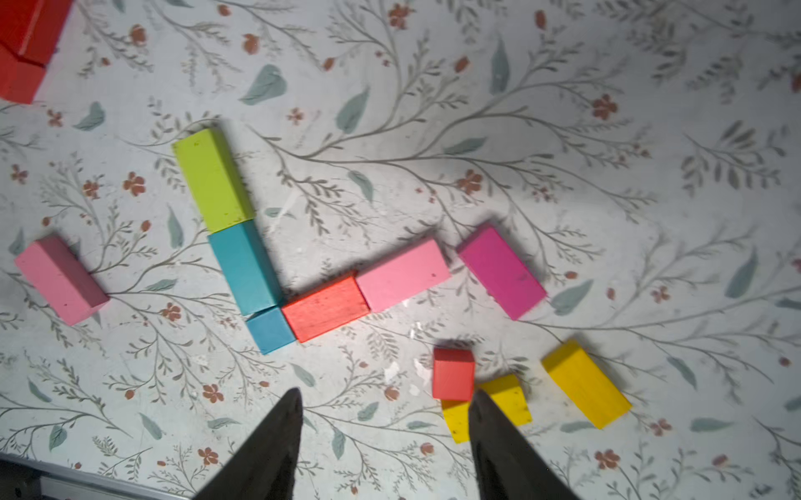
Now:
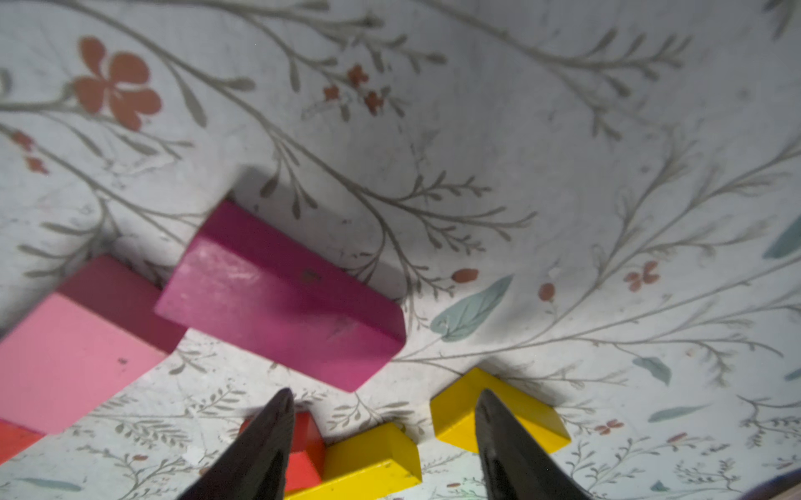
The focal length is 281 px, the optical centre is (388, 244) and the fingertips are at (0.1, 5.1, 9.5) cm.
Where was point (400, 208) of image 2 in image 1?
[548, 237]
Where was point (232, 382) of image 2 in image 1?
[442, 316]
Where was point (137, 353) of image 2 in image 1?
[440, 273]
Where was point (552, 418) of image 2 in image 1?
[620, 401]
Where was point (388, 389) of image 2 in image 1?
[518, 344]
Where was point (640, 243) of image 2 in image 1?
[655, 274]
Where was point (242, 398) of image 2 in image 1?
[441, 329]
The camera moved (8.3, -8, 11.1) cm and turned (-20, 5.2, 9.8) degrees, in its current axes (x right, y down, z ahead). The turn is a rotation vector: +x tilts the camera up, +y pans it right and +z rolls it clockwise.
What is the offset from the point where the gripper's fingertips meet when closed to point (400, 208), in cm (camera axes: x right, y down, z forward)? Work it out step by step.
Same point in image 1: (548, 237)
Lens distortion: small
Without the rotation = (548, 237) rotated by (20, -5.2, -9.8) degrees = (516, 110)
Shift in x = 516 - 400 = 116 px
Pixels from centre = 516 - 388 = 128 px
Depth = (focal length * move right - pixels from centre * move ahead) / shift = (281 * 8.3 - 128 * 11.1) / 116 = (2332.3 - 1420.8) / 116 = 911.5 / 116 = 7.9 cm
Right of the camera = (x - centre x) * depth / focal length = (400 - 388) * 7.9 / 281 = 0.3 cm
Down from the camera = (y - centre y) * depth / focal length = (208 - 244) * 7.9 / 281 = -1.0 cm
From the fingertips = (right, down, depth) - fingertips = (0.3, -1.0, 7.9) - (0.1, 5.1, 9.5) = (0.2, -6.1, -1.6) cm
Between the fingers? no
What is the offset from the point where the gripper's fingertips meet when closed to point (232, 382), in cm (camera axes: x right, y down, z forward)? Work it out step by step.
Same point in image 1: (442, 316)
Lens distortion: small
Without the rotation = (442, 316) rotated by (20, -5.2, -9.8) degrees = (418, 209)
Shift in x = 418 - 232 = 186 px
Pixels from centre = 418 - 388 = 30 px
Depth = (focal length * move right - pixels from centre * move ahead) / shift = (281 * 8.3 - 30 * 11.1) / 186 = (2332.3 - 333) / 186 = 1999.3 / 186 = 10.7 cm
Right of the camera ~ -5.9 cm
Down from the camera ~ 4.9 cm
From the fingertips = (right, down, depth) - fingertips = (-5.9, 4.9, 10.7) - (0.1, 5.1, 9.5) = (-6.0, -0.2, 1.2) cm
Between the fingers? no
